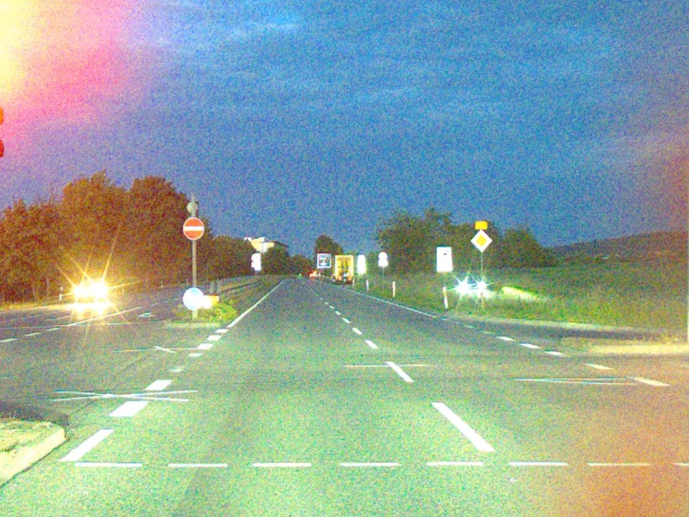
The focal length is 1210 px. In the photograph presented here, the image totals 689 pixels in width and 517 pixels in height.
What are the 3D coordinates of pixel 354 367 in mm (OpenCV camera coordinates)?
(167, 1739, 20406)

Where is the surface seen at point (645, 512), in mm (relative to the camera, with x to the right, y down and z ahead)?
(1947, 1570, 7912)

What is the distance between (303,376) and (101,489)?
392 inches

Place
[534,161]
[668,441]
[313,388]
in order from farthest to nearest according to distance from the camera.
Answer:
[534,161], [313,388], [668,441]

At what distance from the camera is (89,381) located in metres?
17.5

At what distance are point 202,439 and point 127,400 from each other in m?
3.99

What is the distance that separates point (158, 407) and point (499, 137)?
1314 inches

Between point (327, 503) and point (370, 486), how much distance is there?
0.76 m

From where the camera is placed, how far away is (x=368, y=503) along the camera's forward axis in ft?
26.8

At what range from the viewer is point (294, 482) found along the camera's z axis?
8954mm

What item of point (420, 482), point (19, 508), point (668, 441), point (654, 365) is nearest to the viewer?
point (19, 508)

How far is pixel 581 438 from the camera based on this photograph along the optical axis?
11611 millimetres

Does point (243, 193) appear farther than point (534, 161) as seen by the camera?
No

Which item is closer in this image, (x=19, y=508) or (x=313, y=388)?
(x=19, y=508)

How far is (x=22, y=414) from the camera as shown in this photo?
1316 centimetres

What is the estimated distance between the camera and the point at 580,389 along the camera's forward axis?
16670 millimetres

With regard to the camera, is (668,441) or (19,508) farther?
(668,441)

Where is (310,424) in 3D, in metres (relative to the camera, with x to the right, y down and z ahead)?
(-0.35, 1.62, 12.46)

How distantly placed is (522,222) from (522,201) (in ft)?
2.44

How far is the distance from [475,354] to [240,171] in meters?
13.3

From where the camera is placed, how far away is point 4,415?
518 inches

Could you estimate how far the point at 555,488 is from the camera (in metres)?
8.77

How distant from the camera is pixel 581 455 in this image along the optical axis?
1050cm
